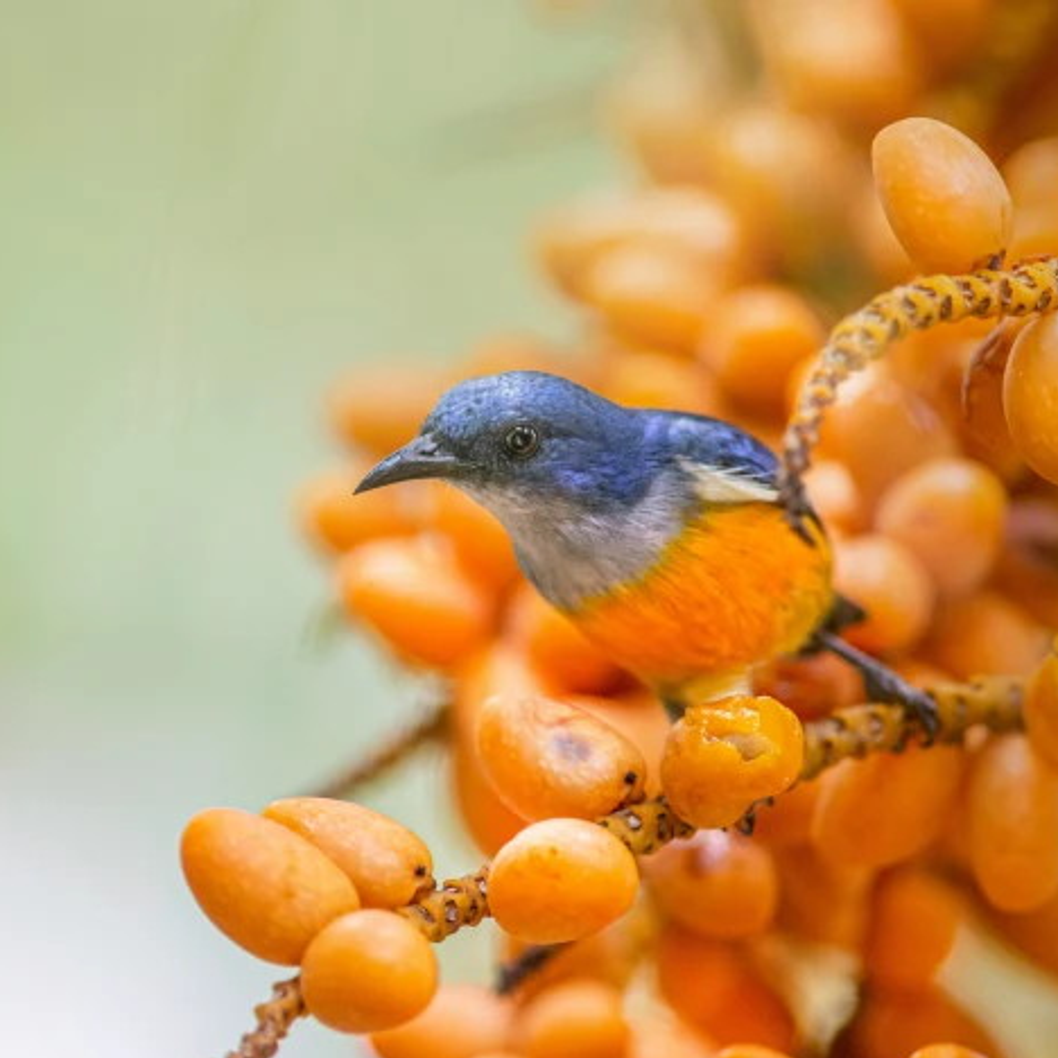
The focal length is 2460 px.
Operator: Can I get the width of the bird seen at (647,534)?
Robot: 2.9 centimetres
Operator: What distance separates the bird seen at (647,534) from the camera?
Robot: 28.3 centimetres
